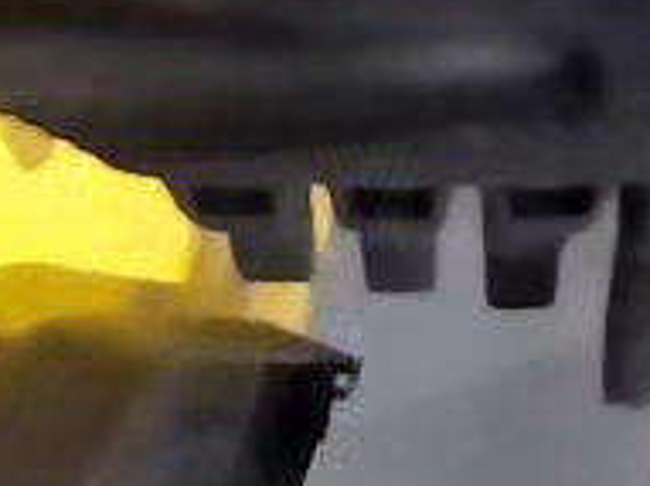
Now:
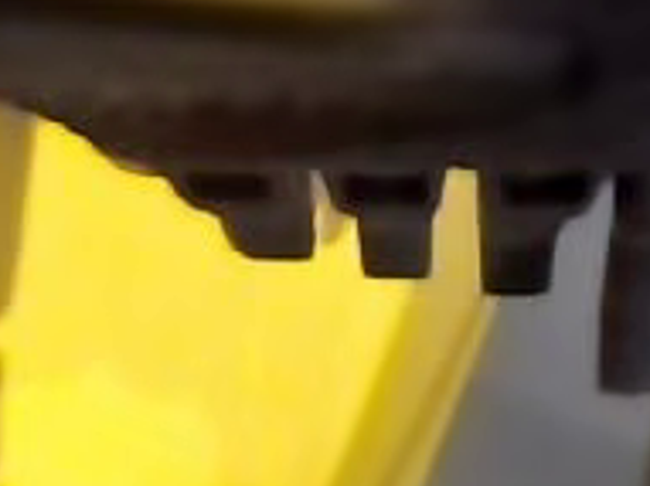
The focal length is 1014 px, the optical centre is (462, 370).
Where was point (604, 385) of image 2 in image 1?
on the gripper
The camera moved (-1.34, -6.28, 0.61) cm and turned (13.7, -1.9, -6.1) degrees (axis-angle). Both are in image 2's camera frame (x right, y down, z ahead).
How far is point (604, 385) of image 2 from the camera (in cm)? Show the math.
In image 1: it moves with the camera, so can't triangulate
Depth by eye: about 13.5 cm
